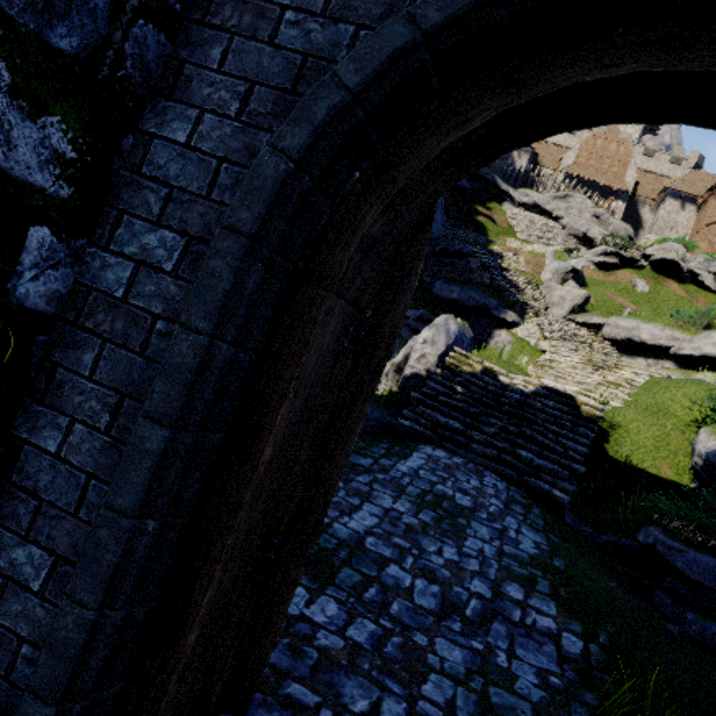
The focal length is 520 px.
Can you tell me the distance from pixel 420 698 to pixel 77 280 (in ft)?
10.6

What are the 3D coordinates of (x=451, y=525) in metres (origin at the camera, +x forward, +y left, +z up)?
(6.65, -1.23, -2.14)

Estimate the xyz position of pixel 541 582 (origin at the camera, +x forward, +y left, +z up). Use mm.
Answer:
(5808, -2113, -2553)

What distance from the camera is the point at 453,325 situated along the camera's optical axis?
538 inches

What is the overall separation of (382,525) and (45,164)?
497 cm

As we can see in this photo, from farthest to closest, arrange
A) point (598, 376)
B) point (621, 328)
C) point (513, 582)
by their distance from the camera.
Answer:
point (621, 328) > point (598, 376) > point (513, 582)

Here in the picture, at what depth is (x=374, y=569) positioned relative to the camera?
16.7ft

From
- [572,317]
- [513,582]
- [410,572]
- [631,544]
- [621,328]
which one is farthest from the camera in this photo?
[572,317]

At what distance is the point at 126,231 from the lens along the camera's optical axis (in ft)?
8.04

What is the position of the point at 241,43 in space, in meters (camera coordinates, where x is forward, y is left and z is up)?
(2.38, 0.50, 1.40)

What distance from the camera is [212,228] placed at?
2338mm

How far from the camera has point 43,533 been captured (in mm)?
2426

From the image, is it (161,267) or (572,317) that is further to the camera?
(572,317)

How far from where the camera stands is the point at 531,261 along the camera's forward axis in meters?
28.1

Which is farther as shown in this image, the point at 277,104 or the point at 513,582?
the point at 513,582

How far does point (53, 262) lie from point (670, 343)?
70.9ft

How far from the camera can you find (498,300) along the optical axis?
2198 centimetres

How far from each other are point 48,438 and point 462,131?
87.5 inches

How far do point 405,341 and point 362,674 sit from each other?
19.5 metres

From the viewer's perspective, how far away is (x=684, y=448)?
481 inches

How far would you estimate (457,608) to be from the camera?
4.98 meters

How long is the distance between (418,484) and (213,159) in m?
6.22

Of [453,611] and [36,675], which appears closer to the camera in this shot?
[36,675]
